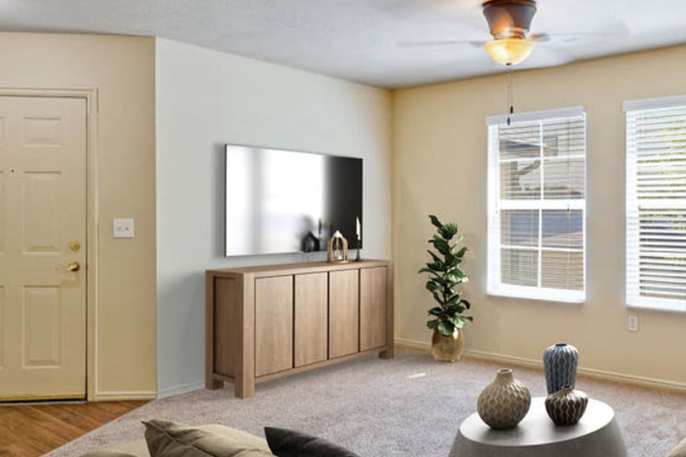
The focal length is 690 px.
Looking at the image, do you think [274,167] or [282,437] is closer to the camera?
[282,437]

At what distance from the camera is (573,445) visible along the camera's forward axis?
8.59 feet

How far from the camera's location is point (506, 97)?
5689 mm

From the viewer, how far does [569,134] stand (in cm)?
527

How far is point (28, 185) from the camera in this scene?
16.2 ft

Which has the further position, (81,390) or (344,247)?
(344,247)

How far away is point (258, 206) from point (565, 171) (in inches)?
94.4

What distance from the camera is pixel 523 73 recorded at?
5.55m

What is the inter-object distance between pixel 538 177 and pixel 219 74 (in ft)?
8.43

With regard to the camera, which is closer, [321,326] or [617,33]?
[617,33]

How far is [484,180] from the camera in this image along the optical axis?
5839 millimetres

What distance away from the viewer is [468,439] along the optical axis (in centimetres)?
272

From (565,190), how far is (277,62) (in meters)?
2.46

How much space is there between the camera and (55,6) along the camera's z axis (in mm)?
4291

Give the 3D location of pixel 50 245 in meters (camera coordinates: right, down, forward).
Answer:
(-1.92, 0.12, 4.93)

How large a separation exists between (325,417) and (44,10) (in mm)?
2919

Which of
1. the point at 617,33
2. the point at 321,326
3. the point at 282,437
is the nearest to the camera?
the point at 282,437

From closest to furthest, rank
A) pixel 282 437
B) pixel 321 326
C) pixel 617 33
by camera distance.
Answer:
pixel 282 437 → pixel 617 33 → pixel 321 326

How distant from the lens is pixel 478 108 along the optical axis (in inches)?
232

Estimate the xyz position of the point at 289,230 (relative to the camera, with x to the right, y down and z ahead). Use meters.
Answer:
(-0.41, 0.02, 5.63)

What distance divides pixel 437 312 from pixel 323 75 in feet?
7.24

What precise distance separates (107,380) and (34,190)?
1.36 metres

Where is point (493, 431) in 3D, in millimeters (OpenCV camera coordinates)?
(625, 841, 2778)
